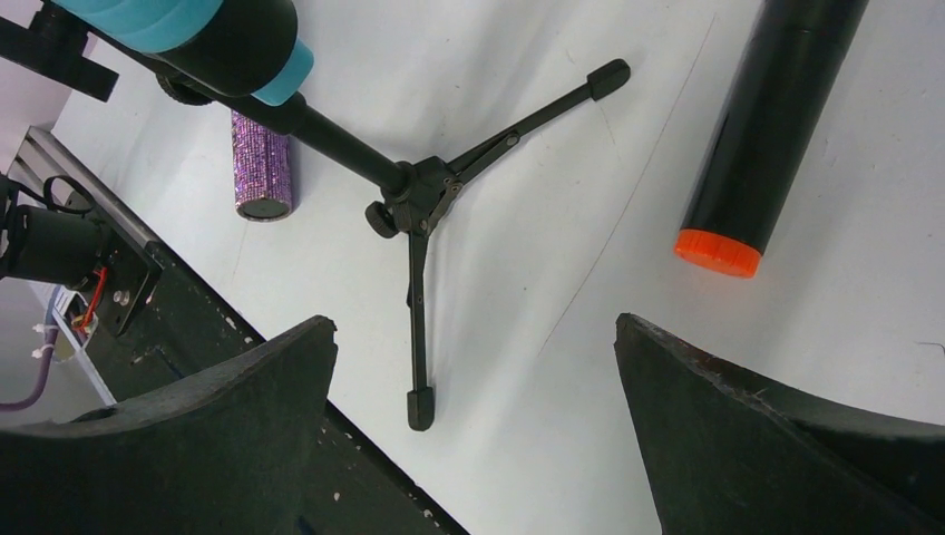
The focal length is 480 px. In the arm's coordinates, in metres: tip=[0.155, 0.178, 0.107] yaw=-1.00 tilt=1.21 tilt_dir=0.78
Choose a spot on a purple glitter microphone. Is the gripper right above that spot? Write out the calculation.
Purple glitter microphone: pixel (261, 147)
Spot straight below the gripper: (571, 353)
Error right in the picture ≈ -0.200 m
Error up in the picture ≈ 0.146 m
Picture right, in the arm's axes = (cos(yaw), sin(yaw)) = (cos(-1.00), sin(-1.00)) = (0.540, -0.841)
Picture up, in the arm's axes = (-sin(yaw), cos(yaw)) = (0.841, 0.540)
Move = error right * picture right + error up * picture up = -0.200 * (0.540, -0.841) + 0.146 * (0.841, 0.540) = (0.015, 0.247) m
New position = tip + move = (0.155, 0.178) + (0.015, 0.247) = (0.170, 0.425) m
Length of the move = sqrt(0.015^2 + 0.247^2) = 0.247 m
Lined up (within 0.02 m)? 0.247 >= 0.02, so no
